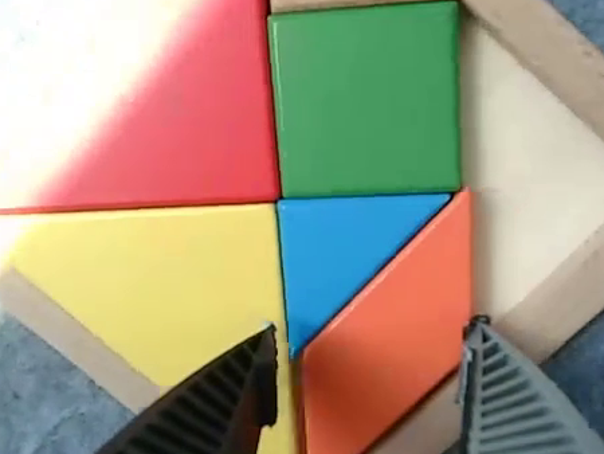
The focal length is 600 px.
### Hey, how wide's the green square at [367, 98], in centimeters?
3.5 centimeters

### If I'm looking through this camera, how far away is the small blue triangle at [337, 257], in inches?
4.9 inches

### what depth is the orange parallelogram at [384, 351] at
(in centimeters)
12.7 centimeters

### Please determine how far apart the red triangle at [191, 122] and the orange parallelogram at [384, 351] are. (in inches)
2.4 inches

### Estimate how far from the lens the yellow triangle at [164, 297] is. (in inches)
5.3 inches

